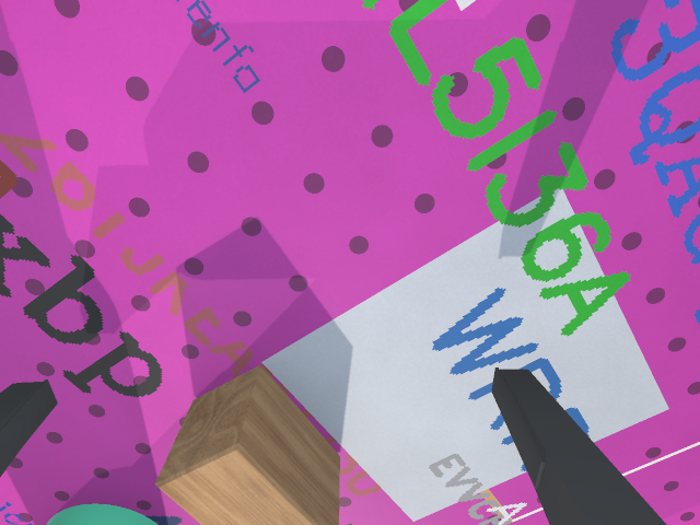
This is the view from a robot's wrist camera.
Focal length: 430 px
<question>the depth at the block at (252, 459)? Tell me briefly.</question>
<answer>Maybe 10.2 centimetres.</answer>
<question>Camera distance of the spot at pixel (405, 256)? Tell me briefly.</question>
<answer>Around 11.4 centimetres.</answer>
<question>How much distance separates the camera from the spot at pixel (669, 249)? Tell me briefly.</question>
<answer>Looks like 11.4 centimetres.</answer>
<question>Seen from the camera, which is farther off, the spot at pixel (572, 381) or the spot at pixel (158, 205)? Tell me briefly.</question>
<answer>the spot at pixel (572, 381)</answer>
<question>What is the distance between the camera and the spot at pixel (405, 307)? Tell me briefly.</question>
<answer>12.0 centimetres.</answer>
